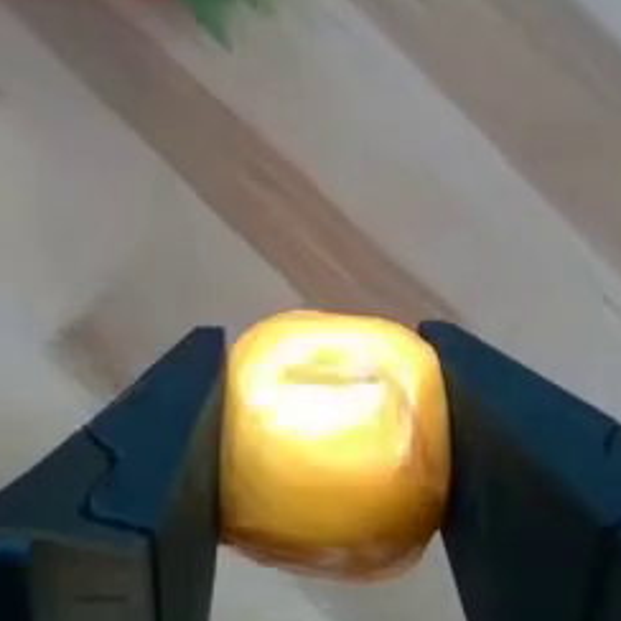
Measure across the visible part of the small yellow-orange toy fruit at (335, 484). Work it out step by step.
Real size: about 2.8 cm
Endpoints: (335, 314), (335, 579)
Apparent size = 579 - 314 = 265 px
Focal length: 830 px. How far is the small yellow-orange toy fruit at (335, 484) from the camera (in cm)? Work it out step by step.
Distance = focal length * real size / apparent size = 830 * 2.8 / 265 = 8.8 cm
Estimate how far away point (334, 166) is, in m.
0.150
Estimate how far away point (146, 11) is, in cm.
14.7
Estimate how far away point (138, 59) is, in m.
0.148
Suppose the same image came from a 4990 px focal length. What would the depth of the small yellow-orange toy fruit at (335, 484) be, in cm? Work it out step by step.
Distance = focal length * real size / apparent size = 4990 * 2.8 / 265 = 52.7 cm
